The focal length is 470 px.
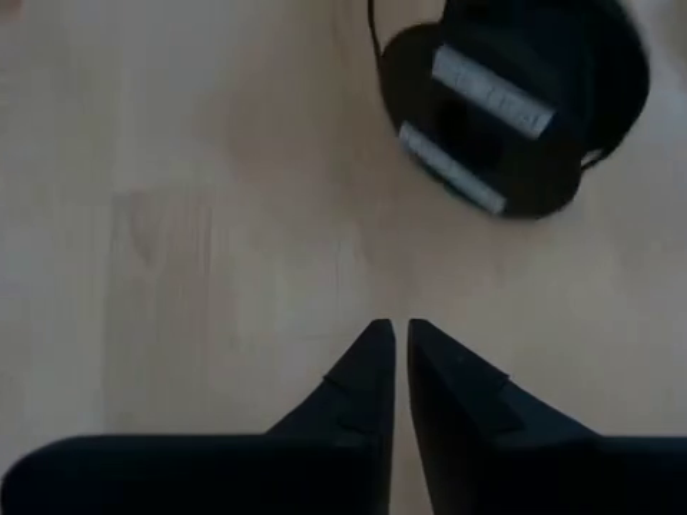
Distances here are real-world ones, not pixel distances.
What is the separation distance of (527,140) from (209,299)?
0.110 m

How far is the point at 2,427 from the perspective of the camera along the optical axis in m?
0.144

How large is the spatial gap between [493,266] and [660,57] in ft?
0.382

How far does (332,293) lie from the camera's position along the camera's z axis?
155mm

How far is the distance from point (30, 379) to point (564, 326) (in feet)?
0.565

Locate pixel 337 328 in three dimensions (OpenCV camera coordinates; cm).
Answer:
(-0.2, 2.3, 15.1)

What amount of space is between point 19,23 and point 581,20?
8.40 inches

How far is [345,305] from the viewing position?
0.154 meters

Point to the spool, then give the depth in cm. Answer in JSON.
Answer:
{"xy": [517, 93], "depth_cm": 12.0}

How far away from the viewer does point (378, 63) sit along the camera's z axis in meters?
0.184

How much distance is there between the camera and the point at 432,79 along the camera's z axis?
135 millimetres

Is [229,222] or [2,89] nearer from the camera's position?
[229,222]

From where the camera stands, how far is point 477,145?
0.459 feet

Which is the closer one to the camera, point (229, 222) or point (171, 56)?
point (229, 222)

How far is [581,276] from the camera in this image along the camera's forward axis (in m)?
0.154

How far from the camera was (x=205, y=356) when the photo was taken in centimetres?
15.0

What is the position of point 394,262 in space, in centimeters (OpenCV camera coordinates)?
(1.7, 0.2, 15.8)

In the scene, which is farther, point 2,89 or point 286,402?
point 2,89
